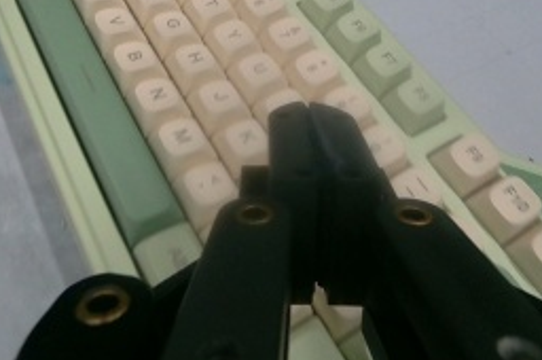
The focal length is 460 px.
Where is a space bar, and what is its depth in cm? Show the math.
Location: (138, 193)
Endpoints: (70, 115), (118, 91)
Size in the image = sqrt((118 - 70)^2 + (115 - 91)^2) = 54 px
Actual size ≈ 1.7 cm
Distance = focal length * actual size / size in the image = 460 * 1.7 / 54 = 14.5 cm
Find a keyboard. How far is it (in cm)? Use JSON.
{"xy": [178, 22], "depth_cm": 17.6}
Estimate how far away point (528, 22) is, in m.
0.277
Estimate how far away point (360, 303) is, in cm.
8.0
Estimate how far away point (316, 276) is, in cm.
8.2
